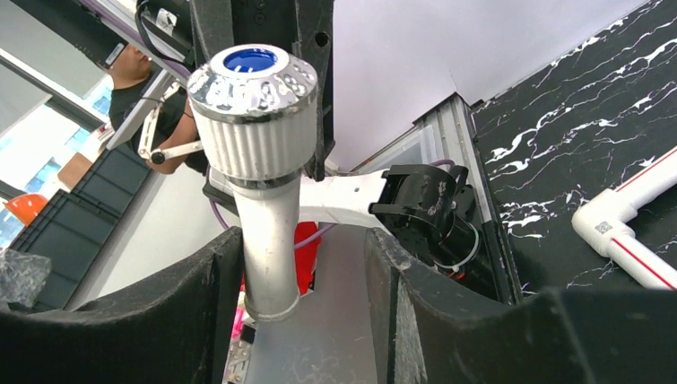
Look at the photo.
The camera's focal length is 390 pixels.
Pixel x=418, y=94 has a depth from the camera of 71cm.
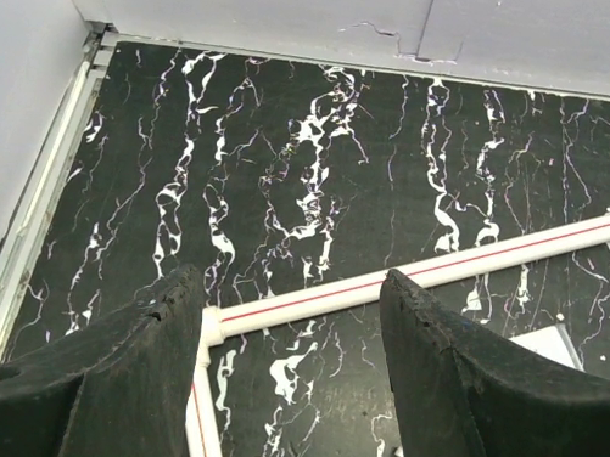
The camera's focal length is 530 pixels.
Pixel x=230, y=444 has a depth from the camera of 45cm.
